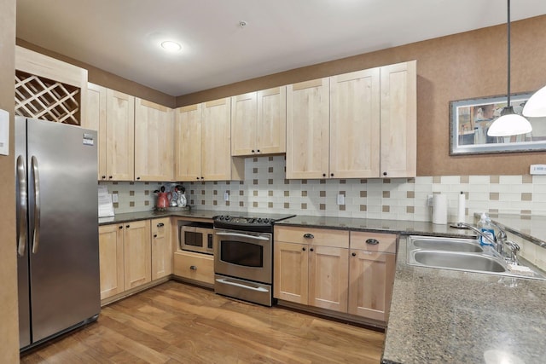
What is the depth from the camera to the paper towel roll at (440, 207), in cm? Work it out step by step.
Edges: (440, 193), (439, 224)
Physical size parallel to the image plane ~ 27.6 cm
Apparent size = sqrt((440 - 439)**2 + (224 - 193)**2) = 31 px
Focal length ~ 260 px
Depth = focal length * physical size / apparent size = 260 * 27.6 / 31 = 231.5 cm
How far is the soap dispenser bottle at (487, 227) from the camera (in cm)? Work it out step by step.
Edges: (485, 213), (487, 245)
Physical size parallel to the image plane ~ 21.0 cm
Apparent size = sqrt((487 - 485)**2 + (245 - 213)**2) = 32 px
Depth = focal length * physical size / apparent size = 260 * 21.0 / 32 = 170.6 cm
